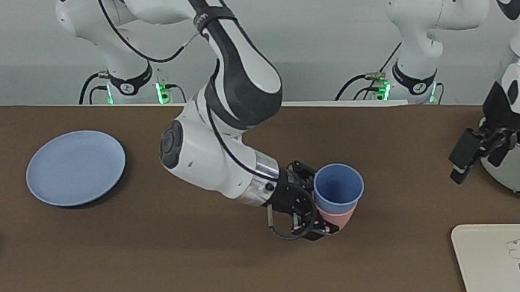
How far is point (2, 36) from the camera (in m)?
1.739
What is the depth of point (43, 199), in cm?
104.7
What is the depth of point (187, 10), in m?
0.678
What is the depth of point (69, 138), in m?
1.138
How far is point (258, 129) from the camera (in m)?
1.201
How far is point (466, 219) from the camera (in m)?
1.041
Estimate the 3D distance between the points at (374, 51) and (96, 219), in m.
1.333
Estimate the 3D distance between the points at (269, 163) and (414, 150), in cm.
57.0
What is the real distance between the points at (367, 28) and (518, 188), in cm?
97.7
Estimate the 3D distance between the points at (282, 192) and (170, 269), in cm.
35.4
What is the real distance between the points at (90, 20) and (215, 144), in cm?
63.6
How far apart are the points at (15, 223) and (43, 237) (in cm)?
8.0
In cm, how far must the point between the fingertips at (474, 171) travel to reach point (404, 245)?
30.2
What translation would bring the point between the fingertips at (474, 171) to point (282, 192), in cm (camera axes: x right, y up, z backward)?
-31.0, -3.4, -0.4
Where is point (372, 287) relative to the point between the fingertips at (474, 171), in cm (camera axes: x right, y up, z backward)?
-12.1, -23.0, -20.4
